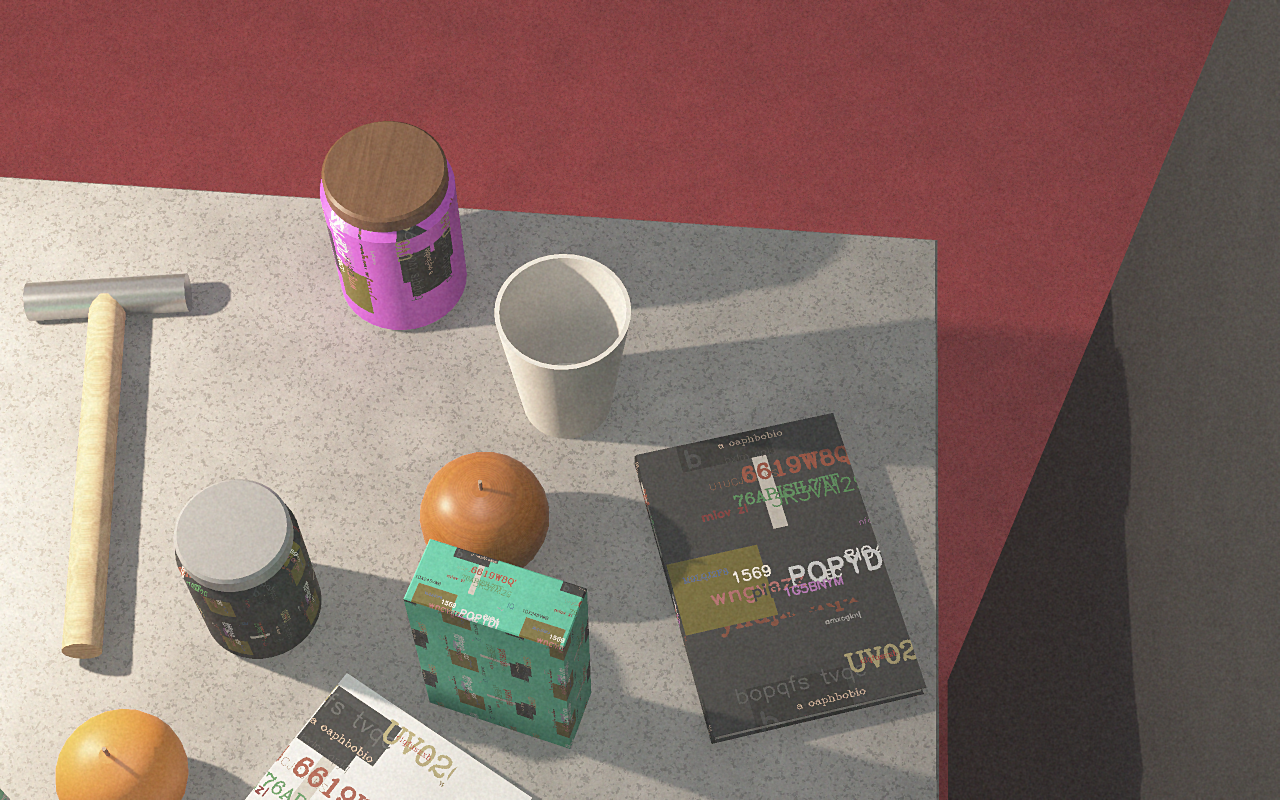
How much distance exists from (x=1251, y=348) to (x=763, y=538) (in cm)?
33.6

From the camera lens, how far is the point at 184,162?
8.065ft

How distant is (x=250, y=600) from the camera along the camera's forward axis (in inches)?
43.33

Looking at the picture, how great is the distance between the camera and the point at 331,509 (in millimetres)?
1235

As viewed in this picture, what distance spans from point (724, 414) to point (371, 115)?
4.437 ft

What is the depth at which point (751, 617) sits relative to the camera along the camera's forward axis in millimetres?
1186

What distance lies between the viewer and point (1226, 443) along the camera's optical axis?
107.0cm

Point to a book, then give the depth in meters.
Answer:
(776,578), 1.200 meters

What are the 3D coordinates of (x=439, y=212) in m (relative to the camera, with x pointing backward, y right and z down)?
(-1.214, -0.130, -0.122)

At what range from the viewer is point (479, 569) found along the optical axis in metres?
1.04

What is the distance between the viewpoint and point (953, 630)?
2.14 meters

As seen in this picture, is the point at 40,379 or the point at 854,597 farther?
the point at 40,379

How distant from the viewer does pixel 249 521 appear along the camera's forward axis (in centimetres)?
110.1

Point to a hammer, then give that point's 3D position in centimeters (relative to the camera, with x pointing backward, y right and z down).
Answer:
[98, 426], at (-123.6, -35.8, 1.8)

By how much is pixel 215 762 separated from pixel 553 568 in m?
0.24

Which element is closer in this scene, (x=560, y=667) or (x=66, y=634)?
(x=560, y=667)

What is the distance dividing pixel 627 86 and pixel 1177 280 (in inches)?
55.64

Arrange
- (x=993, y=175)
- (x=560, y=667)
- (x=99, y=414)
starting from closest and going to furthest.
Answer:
1. (x=560, y=667)
2. (x=99, y=414)
3. (x=993, y=175)

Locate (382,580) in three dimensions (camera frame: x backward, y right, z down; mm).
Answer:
(-1210, -167, 117)
